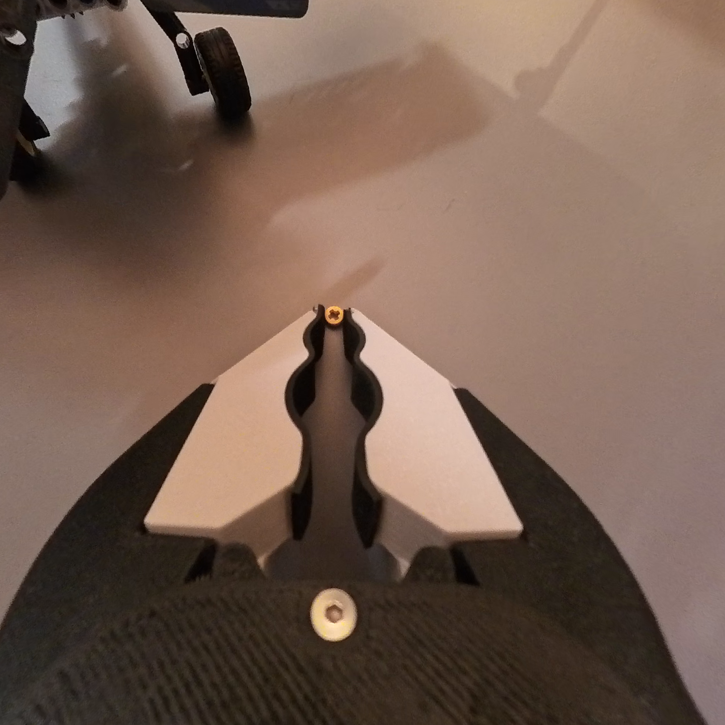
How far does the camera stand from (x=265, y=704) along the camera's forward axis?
0.044 m

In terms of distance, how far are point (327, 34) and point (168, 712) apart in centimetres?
25.1

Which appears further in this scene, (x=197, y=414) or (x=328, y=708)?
(x=197, y=414)

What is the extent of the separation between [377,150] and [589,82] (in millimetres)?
121

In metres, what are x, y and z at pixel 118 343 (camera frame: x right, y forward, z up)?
(-0.094, 0.142, 0.008)

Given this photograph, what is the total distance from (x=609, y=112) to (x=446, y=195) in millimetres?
102

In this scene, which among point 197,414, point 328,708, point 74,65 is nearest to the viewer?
point 328,708

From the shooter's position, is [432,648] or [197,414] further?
[197,414]

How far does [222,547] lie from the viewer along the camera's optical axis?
0.062 m

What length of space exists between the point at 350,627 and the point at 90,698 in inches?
1.18

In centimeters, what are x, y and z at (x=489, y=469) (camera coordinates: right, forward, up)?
(2.4, 7.7, -2.0)

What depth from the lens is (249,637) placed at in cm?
4.8

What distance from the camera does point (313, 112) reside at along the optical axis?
177mm

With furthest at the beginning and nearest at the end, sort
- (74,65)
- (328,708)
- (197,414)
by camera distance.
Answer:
(74,65), (197,414), (328,708)

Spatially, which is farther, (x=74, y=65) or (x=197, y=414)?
(x=74, y=65)

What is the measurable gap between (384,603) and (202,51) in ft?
0.633

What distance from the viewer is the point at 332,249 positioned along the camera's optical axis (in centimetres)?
16.3

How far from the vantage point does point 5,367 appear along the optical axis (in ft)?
0.441

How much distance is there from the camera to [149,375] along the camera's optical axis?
0.463ft

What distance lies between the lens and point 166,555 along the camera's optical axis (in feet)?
0.195

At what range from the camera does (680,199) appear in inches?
7.54

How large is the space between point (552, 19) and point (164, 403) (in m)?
0.275

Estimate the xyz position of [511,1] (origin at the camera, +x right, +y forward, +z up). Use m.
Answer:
(0.080, 0.209, 0.197)
